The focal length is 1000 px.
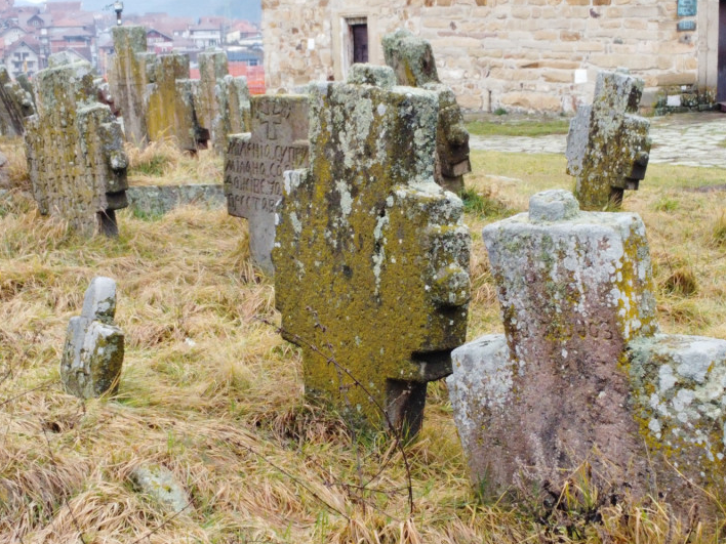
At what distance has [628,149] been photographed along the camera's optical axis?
7.70 meters

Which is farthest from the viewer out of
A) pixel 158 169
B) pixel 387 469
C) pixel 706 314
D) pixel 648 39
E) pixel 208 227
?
pixel 648 39

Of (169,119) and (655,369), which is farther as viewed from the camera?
(169,119)

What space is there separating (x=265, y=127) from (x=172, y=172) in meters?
3.44

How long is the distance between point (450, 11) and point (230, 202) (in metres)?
11.8

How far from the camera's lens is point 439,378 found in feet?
13.0

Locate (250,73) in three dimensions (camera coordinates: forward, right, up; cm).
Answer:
(2756, -310, 550)

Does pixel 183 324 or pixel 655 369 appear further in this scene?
pixel 183 324

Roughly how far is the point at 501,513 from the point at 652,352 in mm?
780

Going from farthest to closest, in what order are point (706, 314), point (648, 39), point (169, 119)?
point (648, 39) > point (169, 119) > point (706, 314)

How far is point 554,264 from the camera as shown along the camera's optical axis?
2.97 meters

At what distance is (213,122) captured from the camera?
11.7m

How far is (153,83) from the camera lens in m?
12.9

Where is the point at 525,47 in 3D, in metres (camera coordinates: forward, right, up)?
(17.56, 2.87, 3.97)

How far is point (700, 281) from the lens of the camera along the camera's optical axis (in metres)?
6.54

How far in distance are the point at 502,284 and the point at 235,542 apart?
1.16 metres

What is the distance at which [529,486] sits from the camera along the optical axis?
3.24 metres

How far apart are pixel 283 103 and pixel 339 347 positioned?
318cm

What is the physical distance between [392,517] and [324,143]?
169cm

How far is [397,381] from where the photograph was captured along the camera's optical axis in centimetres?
402

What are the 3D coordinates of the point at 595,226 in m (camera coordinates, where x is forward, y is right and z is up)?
(2.86, 0.67, 0.13)

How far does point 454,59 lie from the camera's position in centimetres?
1842

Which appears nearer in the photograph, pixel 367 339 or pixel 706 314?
pixel 367 339
